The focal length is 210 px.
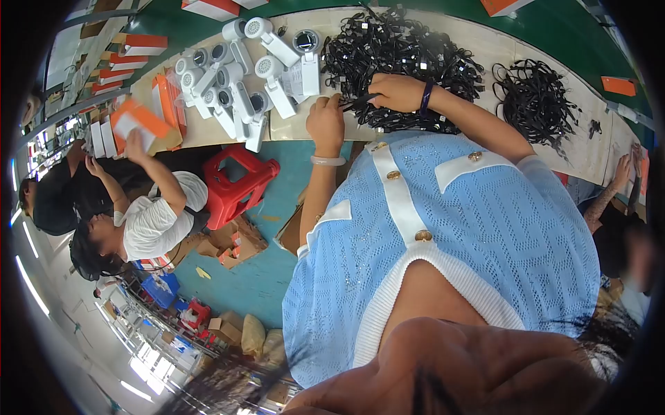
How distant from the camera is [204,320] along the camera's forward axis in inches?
96.06

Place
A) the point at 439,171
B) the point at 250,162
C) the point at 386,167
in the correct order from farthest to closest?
the point at 250,162 > the point at 386,167 > the point at 439,171

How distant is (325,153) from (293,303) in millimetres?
284

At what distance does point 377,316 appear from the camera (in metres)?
0.168

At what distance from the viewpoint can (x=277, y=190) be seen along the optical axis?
1.497 m

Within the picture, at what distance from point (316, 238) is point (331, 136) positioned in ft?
0.706

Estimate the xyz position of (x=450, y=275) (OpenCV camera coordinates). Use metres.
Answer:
(0.091, 0.061, 0.148)

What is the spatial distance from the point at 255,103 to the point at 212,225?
0.851m

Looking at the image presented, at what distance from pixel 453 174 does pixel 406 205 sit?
0.195 feet

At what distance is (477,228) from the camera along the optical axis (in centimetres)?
16.9

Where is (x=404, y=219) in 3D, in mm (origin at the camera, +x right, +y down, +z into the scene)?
(66, 19, 207)

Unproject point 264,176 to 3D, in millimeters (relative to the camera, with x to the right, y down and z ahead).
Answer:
(-461, -155, 1291)

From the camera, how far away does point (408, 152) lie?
247mm

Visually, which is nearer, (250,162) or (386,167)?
(386,167)

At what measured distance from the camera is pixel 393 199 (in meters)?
0.218

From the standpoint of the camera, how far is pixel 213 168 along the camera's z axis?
1019mm

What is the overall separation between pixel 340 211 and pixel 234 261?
1747 mm

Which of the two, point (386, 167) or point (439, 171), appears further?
point (386, 167)

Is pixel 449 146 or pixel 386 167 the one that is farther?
pixel 386 167

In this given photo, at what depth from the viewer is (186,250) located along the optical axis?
62.45 inches

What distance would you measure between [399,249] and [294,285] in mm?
146

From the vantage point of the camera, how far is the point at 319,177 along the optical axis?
416 millimetres

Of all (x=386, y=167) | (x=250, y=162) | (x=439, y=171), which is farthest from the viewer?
(x=250, y=162)
